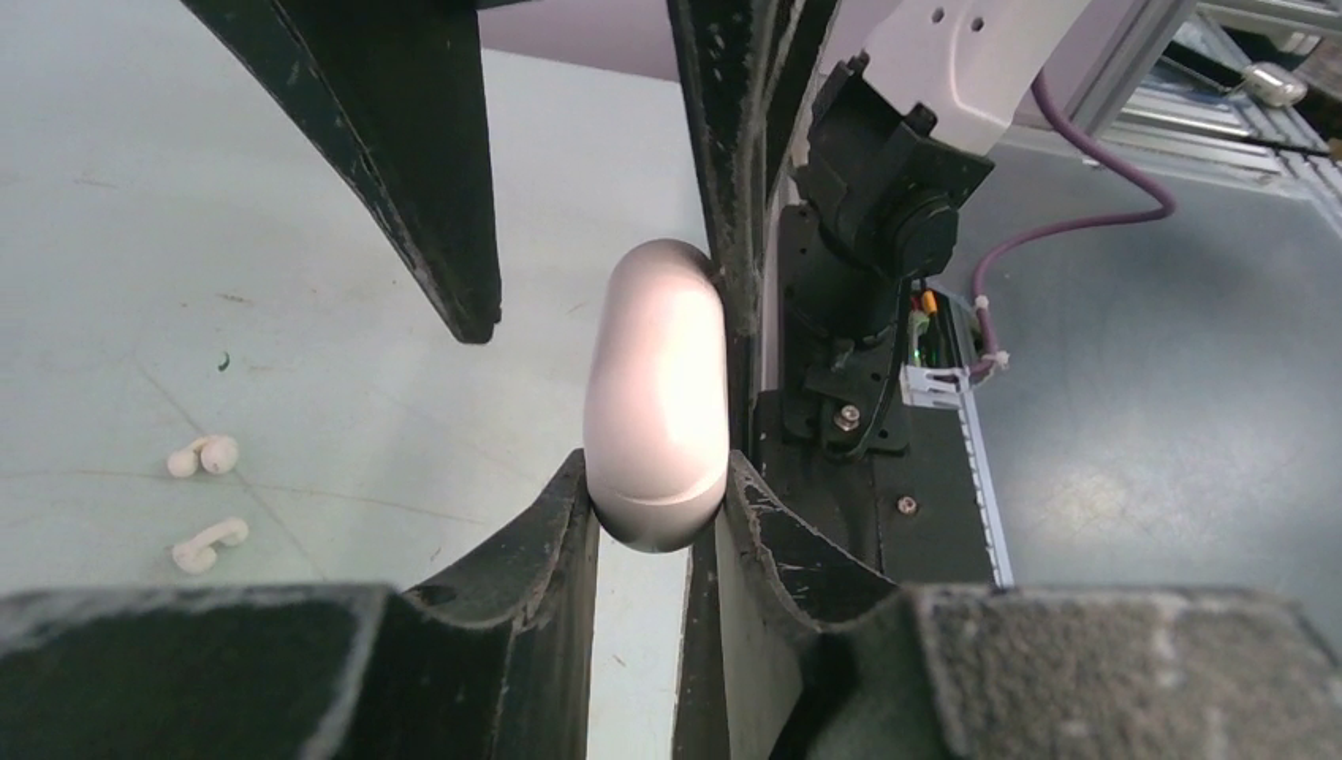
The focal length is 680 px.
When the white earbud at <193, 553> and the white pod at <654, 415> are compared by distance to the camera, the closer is the white pod.
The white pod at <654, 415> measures 24 mm across.
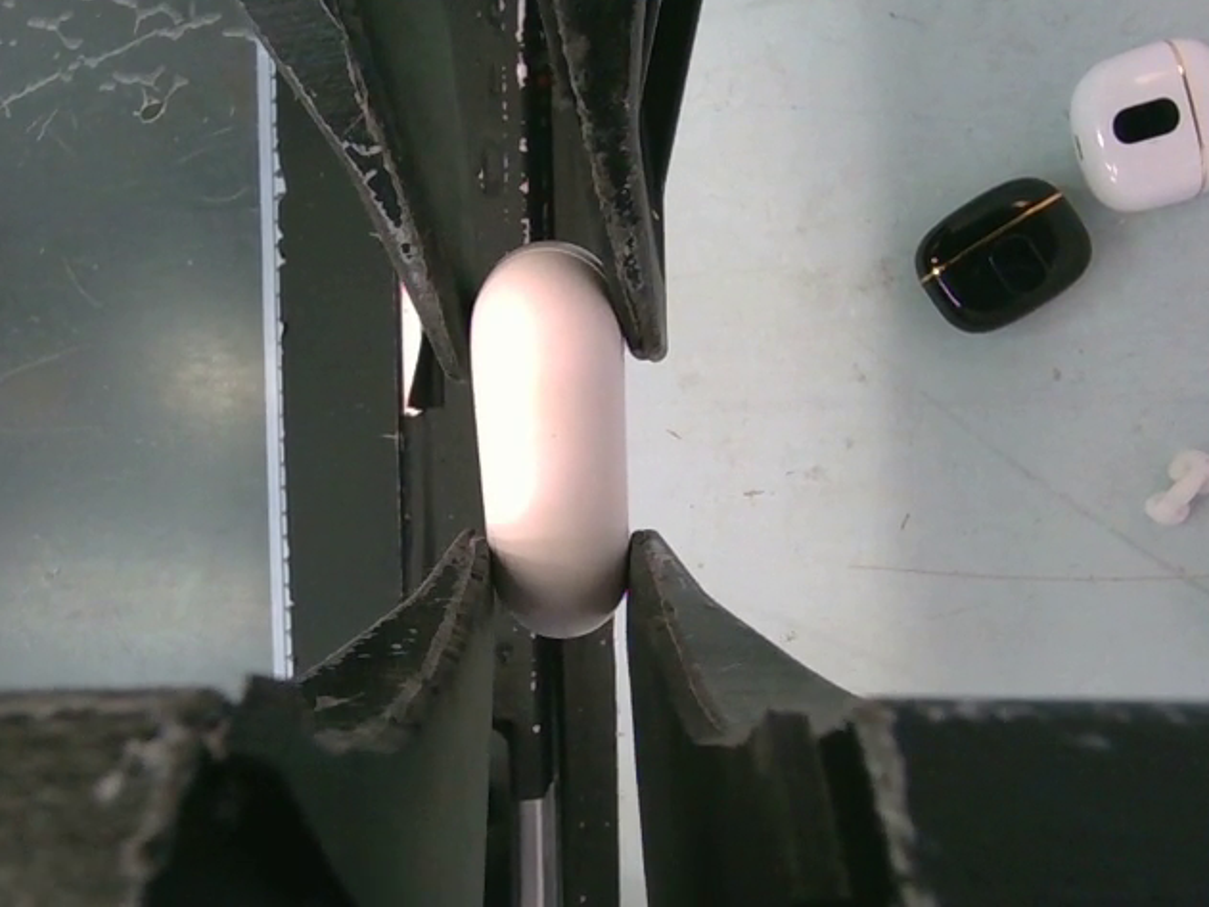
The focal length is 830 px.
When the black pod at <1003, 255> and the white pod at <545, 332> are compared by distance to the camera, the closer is the white pod.
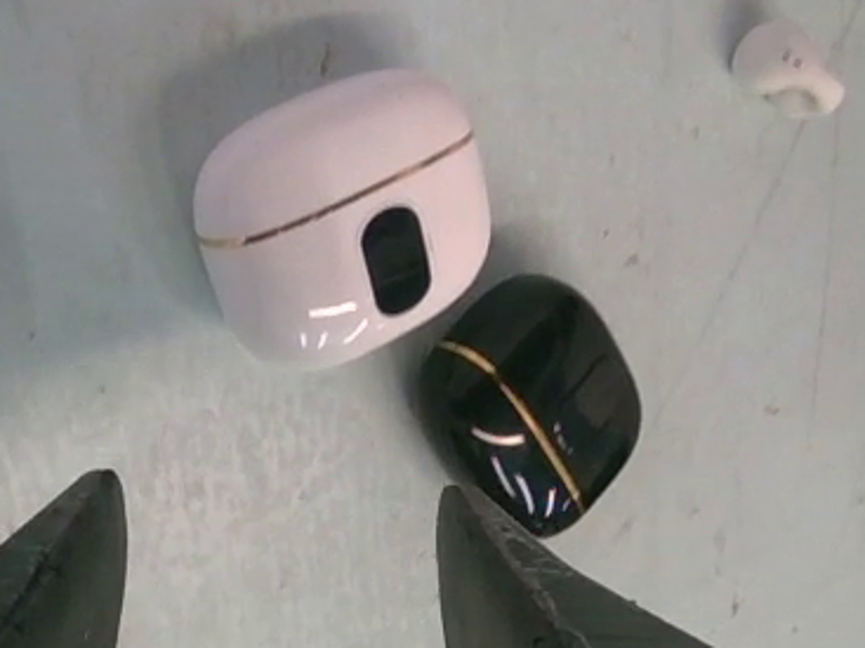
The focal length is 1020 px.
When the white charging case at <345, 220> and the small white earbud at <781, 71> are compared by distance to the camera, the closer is the white charging case.
